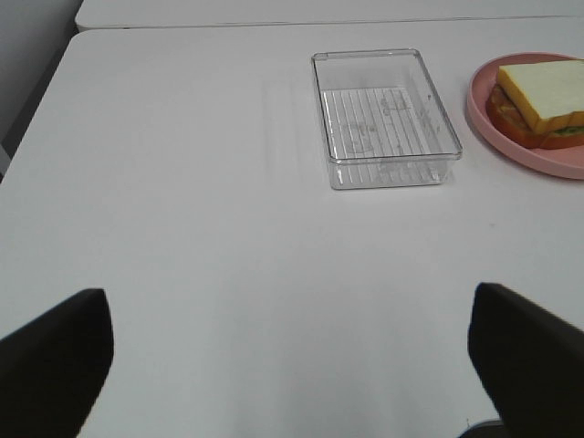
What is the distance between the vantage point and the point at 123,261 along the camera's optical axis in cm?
42.1

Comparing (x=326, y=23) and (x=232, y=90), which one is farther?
(x=326, y=23)

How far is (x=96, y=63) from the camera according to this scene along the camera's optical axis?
0.629m

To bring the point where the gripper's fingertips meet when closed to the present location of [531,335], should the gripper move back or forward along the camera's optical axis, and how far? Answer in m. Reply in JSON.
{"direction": "back", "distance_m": 0.026}

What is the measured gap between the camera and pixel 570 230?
445 millimetres

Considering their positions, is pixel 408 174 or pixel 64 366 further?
pixel 408 174

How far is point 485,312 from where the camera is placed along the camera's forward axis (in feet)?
0.370

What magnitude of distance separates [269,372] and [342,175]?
0.687 feet

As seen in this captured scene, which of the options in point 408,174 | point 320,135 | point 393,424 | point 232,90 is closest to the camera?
point 393,424

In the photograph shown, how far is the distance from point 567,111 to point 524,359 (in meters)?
0.477

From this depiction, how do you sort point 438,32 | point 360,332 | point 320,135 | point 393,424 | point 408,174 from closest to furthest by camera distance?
point 393,424, point 360,332, point 408,174, point 320,135, point 438,32

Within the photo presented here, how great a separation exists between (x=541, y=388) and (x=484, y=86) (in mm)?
553

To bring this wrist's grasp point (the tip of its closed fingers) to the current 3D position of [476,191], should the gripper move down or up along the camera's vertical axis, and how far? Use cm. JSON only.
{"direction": "up", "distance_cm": 4.0}

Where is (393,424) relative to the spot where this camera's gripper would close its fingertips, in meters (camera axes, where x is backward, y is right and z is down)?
(-0.209, 0.075, 0.132)

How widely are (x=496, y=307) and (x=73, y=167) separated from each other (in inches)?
19.32

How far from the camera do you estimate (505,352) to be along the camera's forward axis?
10.5 centimetres

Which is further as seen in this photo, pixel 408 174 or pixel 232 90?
pixel 232 90

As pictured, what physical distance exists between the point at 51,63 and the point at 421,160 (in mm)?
591

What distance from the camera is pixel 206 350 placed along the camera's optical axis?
0.366 meters

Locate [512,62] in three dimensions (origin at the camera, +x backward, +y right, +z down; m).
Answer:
(-0.589, 0.288, -0.177)

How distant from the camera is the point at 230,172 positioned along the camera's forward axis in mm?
496

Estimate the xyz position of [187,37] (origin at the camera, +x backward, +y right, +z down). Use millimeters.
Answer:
(-673, -153, -240)

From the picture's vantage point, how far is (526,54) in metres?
0.586

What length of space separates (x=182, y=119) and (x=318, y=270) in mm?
266

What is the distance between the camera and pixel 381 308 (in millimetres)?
389

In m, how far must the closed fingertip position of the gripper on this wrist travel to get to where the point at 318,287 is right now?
0.287

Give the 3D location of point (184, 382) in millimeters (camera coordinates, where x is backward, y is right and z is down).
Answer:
(-350, -81, 142)
